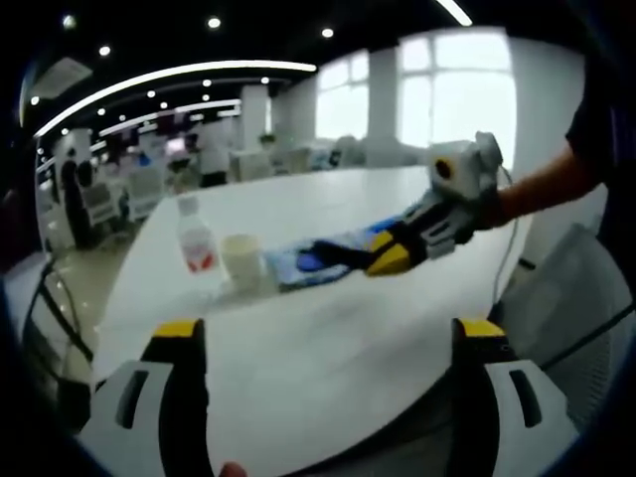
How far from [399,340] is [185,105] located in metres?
6.474

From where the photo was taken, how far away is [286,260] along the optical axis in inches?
15.65

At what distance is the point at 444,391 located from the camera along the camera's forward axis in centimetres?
16.7

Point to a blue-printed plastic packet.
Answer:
(308, 259)

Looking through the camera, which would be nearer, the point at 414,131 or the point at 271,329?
the point at 271,329

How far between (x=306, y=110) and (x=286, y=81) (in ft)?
5.025

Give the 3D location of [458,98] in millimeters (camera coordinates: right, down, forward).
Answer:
(1614, -1645, 1799)

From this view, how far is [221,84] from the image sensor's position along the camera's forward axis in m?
3.989

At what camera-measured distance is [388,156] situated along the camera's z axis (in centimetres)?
178.4

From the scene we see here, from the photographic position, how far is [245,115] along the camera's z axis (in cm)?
462.4

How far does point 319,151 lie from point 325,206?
2.681 metres

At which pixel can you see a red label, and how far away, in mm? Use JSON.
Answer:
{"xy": [204, 261], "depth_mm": 272}

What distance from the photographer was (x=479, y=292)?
0.316 metres

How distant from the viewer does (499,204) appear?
0.184m

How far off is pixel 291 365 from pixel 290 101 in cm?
619.9

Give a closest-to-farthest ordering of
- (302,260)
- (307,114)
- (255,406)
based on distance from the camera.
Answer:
(255,406) < (302,260) < (307,114)

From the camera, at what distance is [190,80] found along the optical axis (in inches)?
126.20

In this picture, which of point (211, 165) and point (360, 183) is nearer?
point (360, 183)

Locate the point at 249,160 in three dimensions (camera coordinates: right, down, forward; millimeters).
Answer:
(-1163, -1124, 2953)
